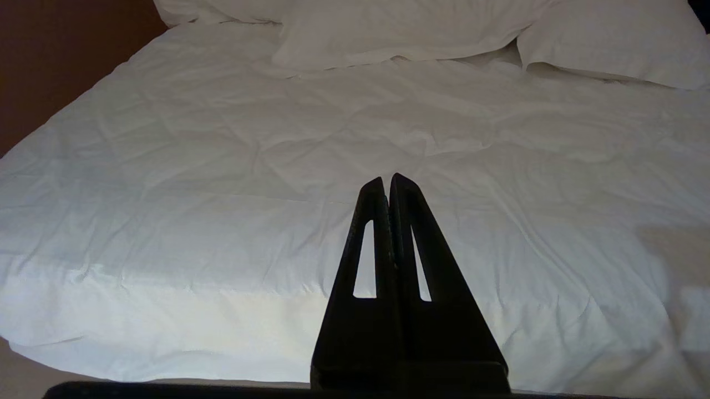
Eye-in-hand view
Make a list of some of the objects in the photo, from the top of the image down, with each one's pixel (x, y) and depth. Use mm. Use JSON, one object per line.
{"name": "white pillow", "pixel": [317, 34], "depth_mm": 910}
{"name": "white pillow", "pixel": [663, 42], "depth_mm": 791}
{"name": "white duvet", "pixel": [188, 214], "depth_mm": 559}

